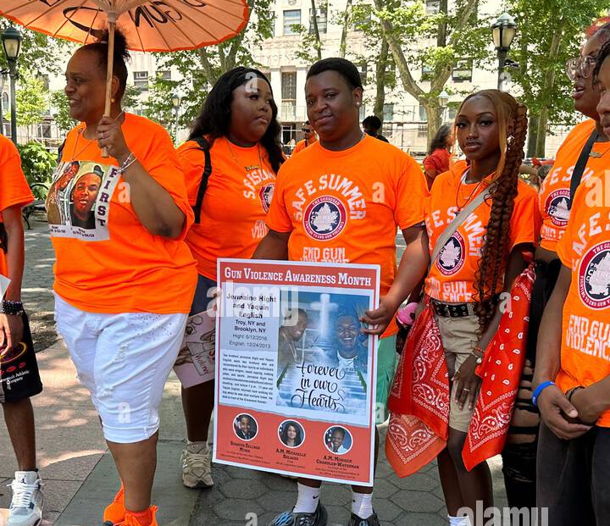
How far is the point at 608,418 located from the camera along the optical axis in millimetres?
2018

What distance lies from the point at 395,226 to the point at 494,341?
0.65 meters

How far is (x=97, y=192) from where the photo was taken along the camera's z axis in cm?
294

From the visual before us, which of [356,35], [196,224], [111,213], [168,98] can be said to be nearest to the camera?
[111,213]

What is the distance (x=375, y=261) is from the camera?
3172 mm

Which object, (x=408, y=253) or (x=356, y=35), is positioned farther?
(x=356, y=35)

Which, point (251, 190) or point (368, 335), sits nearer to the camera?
point (368, 335)

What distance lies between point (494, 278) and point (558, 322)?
562 mm

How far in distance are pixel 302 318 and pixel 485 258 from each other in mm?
778

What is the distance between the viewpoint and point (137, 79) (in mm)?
50526

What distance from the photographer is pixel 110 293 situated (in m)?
2.96

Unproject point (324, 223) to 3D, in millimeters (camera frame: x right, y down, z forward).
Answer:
(77, -164, 3182)

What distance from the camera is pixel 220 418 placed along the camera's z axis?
327 cm

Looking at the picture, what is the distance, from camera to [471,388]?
2.95 meters

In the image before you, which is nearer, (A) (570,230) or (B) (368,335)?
(A) (570,230)

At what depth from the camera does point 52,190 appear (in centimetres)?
305

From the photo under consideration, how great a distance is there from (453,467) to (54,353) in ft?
13.8

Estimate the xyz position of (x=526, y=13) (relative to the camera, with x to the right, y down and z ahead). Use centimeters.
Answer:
(511, -572, 1820)

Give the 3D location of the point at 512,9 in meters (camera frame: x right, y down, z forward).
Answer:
(4.97, -6.04, 18.87)

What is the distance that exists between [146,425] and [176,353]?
33 cm

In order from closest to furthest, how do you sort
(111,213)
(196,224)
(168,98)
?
(111,213) < (196,224) < (168,98)

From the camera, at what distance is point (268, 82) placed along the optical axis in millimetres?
4016

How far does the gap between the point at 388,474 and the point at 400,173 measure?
1.98m
